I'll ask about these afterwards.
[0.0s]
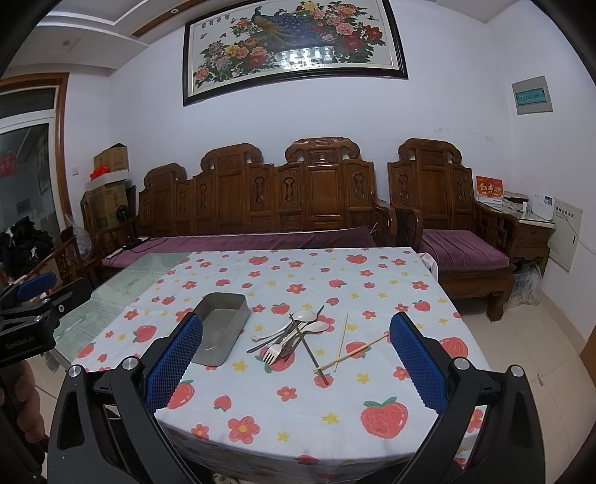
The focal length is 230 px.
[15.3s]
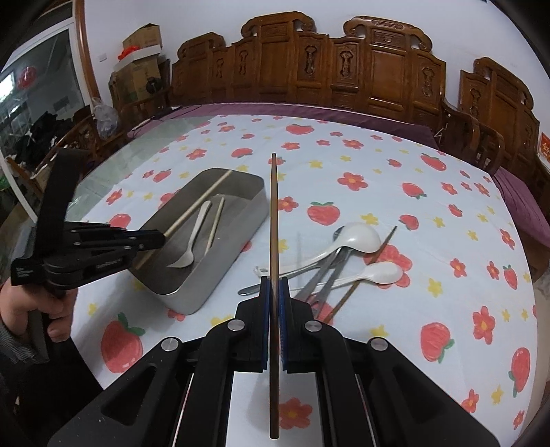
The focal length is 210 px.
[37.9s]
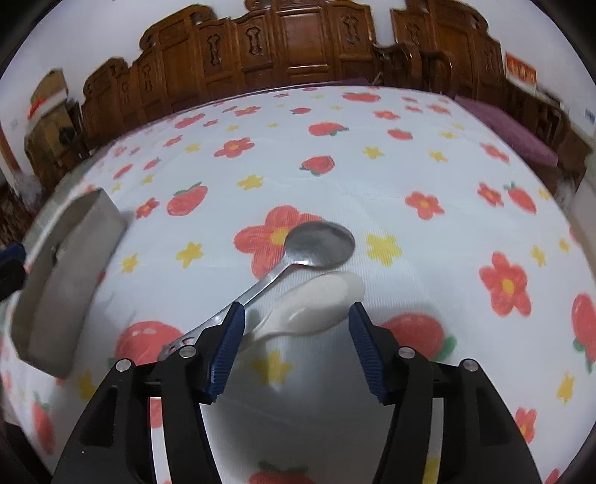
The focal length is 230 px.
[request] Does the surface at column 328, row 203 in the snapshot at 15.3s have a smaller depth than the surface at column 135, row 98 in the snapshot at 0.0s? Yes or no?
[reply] yes
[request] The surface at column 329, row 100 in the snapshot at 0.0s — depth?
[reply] 1368 mm
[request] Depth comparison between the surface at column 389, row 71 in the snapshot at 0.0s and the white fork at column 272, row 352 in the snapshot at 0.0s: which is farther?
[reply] the surface at column 389, row 71 in the snapshot at 0.0s
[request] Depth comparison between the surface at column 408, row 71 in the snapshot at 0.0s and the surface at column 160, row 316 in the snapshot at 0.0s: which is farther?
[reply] the surface at column 408, row 71 in the snapshot at 0.0s
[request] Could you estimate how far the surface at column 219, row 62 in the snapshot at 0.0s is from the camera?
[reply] 1329 mm
